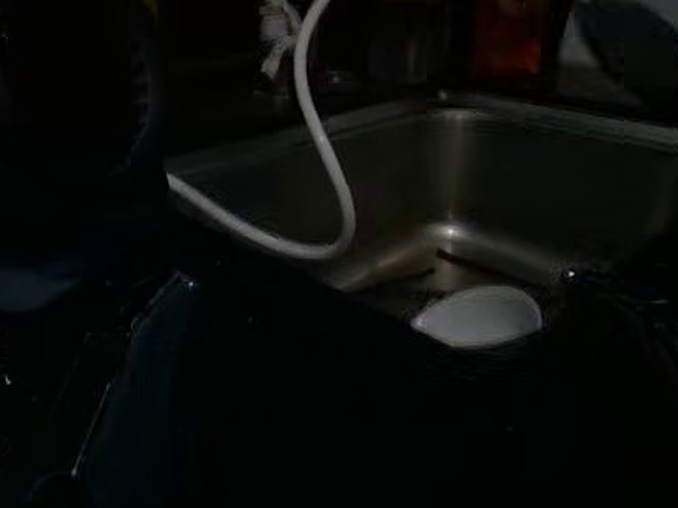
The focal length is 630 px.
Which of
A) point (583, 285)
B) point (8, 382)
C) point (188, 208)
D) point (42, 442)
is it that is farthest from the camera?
point (188, 208)

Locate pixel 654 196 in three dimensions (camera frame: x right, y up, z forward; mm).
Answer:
(352, 65, 697)

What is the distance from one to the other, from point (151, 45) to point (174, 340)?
13.11 inches

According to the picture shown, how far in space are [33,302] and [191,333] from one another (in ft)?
0.897

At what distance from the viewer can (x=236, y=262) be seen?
1.226 feet

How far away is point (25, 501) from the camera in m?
0.066

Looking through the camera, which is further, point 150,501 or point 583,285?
point 583,285

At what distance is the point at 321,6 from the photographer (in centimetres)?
54.4

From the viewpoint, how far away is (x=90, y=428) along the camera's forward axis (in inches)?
2.80

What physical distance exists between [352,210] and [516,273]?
0.358m

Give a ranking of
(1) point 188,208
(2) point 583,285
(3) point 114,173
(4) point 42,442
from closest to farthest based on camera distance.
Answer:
(4) point 42,442 → (2) point 583,285 → (3) point 114,173 → (1) point 188,208

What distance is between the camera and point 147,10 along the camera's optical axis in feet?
1.214

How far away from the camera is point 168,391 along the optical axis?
7.9 centimetres

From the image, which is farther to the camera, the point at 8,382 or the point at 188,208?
the point at 188,208

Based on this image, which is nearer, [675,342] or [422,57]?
[675,342]

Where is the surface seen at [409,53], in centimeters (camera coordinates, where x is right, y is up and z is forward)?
(9.5, 27.5, 83.6)

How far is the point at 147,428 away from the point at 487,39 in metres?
0.864

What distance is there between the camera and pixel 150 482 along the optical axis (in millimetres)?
73

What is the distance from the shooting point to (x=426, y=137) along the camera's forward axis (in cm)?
80.9

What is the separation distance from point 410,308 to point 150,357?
0.662 metres

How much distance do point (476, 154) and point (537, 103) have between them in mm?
100

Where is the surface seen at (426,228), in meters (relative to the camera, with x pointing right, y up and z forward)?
(0.116, 0.036, 0.844)

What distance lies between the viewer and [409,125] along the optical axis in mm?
785
